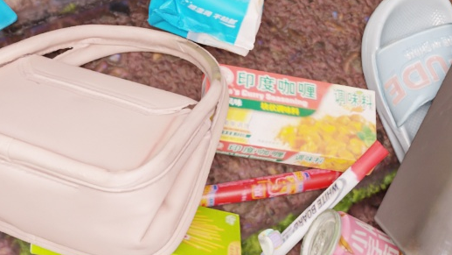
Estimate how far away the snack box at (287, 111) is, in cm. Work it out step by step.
Opposite edges: (228, 109), (376, 135)
True span ≈ 13.2 cm
Span in pixels = √((376 - 228)² + (135 - 109)²) = 150 px
Focal length ≈ 800 px
Distance from the camera = focal length · true span / span in pixels = 800 · 13.2 / 150 = 70.4 cm
